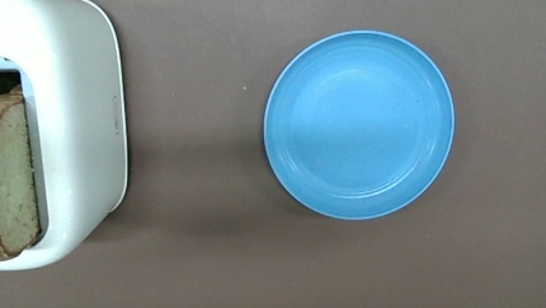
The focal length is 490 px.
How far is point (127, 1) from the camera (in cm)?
49.8
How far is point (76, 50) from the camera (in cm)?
39.1
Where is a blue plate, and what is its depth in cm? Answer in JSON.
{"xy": [358, 113], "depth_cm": 52.5}
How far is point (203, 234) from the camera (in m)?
0.558
